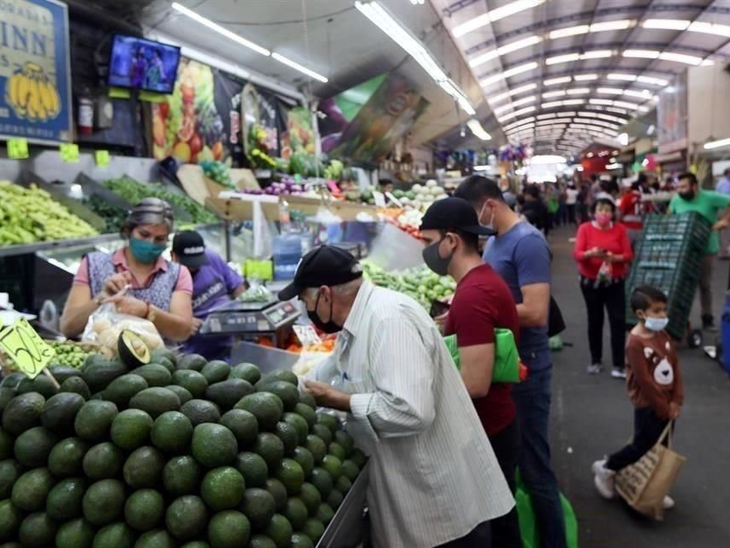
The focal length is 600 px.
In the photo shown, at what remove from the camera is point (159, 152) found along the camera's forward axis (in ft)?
24.1

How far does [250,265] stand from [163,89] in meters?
3.28

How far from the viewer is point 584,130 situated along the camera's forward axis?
5006 cm

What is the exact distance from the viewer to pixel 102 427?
4.22 ft

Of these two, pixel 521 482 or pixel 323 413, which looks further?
pixel 521 482

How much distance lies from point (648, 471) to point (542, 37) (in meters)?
17.3

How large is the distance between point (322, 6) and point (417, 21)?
3.12 meters

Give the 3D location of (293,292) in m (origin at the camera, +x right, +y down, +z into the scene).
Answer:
(-0.23, 0.06, 1.92)

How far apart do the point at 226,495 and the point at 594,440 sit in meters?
3.77

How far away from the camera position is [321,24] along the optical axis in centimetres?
822

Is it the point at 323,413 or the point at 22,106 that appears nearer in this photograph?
the point at 323,413

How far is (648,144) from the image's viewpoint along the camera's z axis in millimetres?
26047

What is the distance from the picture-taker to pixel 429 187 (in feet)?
29.5

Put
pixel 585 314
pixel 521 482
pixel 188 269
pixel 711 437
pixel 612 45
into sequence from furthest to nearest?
pixel 612 45, pixel 585 314, pixel 711 437, pixel 188 269, pixel 521 482

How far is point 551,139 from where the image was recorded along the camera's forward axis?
57780 mm

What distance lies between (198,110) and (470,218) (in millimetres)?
6764

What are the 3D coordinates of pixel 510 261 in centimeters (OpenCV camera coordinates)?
(69, -6, 281)

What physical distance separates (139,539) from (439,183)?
13255mm

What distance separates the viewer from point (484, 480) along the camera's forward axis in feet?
6.31

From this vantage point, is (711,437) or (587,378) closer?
(711,437)

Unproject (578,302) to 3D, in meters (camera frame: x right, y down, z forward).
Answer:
(3.41, 0.46, 9.52)

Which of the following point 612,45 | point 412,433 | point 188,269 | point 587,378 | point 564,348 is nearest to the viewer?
point 412,433

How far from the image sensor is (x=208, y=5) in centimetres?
659
